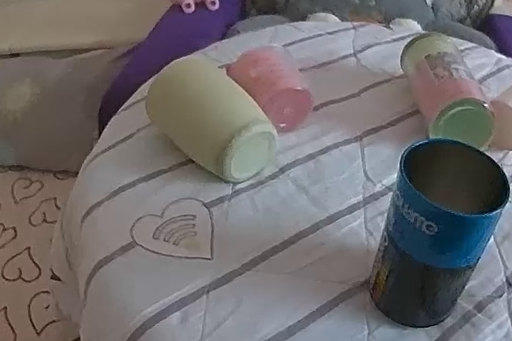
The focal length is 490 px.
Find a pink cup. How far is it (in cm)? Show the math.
Position in the image: (273, 86)
Edge pixels: (245, 51), (306, 118)
Apparent size = √((306 - 245)² + (118 - 51)²) = 91 px
Physical size ≈ 8.6 cm
Depth = focal length × physical size / apparent size = 490 × 8.6 / 91 = 46.3 cm
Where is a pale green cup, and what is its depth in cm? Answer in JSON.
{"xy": [211, 122], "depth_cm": 38.1}
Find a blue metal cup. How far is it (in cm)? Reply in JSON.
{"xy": [436, 233], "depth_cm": 24.0}
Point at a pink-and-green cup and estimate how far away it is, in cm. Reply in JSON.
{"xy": [446, 90], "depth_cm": 39.2}
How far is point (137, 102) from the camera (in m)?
0.515
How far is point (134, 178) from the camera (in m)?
0.420
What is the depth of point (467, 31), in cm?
93.8
